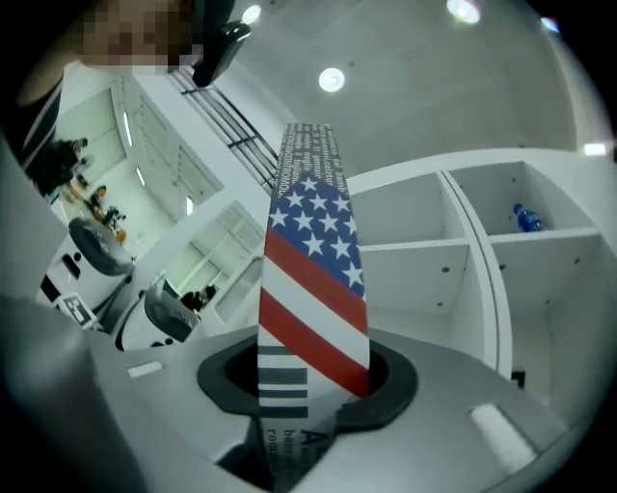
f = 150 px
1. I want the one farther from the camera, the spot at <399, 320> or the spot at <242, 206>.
spot at <242, 206>
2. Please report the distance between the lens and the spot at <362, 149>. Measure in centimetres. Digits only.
330.6
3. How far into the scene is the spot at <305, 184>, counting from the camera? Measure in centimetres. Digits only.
9.0
